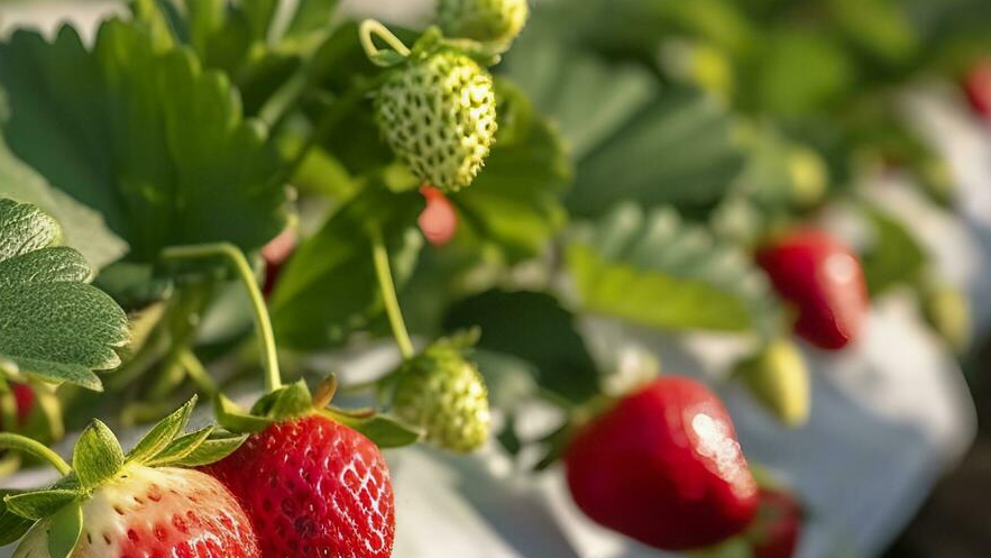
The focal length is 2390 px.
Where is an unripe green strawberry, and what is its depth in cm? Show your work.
Location: (438, 117)
Endpoints: (422, 52), (458, 190)
Size in the image = sqrt((458 - 422)^2 + (190 - 52)^2) = 143 px
True size ≈ 2.1 cm
Depth = focal length * true size / size in the image = 2390 * 2.1 / 143 = 35.1 cm
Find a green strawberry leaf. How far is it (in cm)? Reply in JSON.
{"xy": [85, 133], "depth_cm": 41.0}
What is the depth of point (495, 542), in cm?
47.5
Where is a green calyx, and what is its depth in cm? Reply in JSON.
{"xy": [83, 484], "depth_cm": 33.0}
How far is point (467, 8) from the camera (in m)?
0.37
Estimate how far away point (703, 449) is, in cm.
44.7
